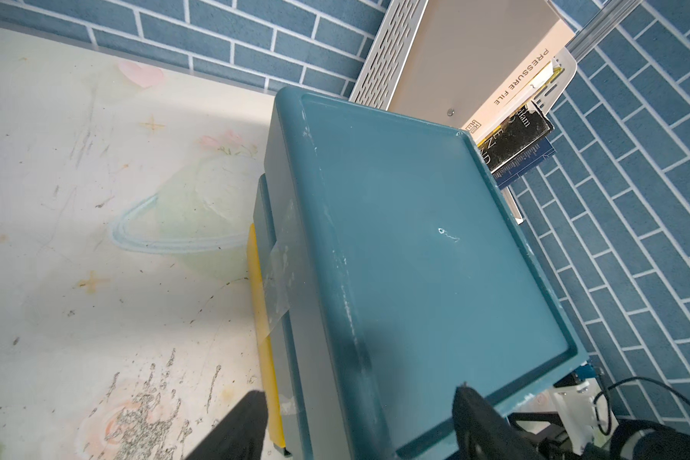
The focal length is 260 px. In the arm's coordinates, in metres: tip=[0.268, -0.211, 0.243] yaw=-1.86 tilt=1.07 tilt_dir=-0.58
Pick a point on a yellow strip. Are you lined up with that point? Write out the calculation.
Yellow strip: at (264, 360)
Going straight down, the gripper lands at: (349, 392)
Gap right in the picture ≈ -0.007 m
Gap up in the picture ≈ 0.034 m
Picture right, in the arm's axes = (cos(yaw), sin(yaw)) = (cos(-1.86), sin(-1.86)) = (-0.285, -0.958)
Picture up, in the arm's axes = (-sin(yaw), cos(yaw)) = (0.958, -0.285)
Move = gap right × picture right + gap up × picture up = -0.007 × (-0.285, -0.958) + 0.034 × (0.958, -0.285) = (0.035, -0.003) m
New position = tip + move = (0.268, -0.211) + (0.035, -0.003) = (0.303, -0.214) m
Distance to move = √(0.035² + (-0.003)²) = 0.035 m
Lined up (within 0.02 m)? 0.035 ≥ 0.02, so no
